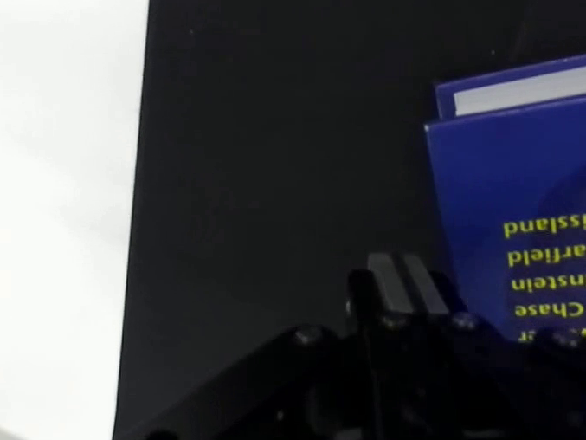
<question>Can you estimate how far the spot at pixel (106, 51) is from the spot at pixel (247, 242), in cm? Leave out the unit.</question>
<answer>8.3</answer>
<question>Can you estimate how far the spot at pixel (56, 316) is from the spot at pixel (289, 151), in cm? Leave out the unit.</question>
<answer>14.8</answer>
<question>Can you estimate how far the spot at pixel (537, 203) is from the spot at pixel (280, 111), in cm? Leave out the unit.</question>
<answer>8.4</answer>
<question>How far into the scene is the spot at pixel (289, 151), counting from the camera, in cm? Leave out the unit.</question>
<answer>19.7</answer>
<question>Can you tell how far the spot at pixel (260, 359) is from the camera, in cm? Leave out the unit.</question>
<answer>11.4</answer>
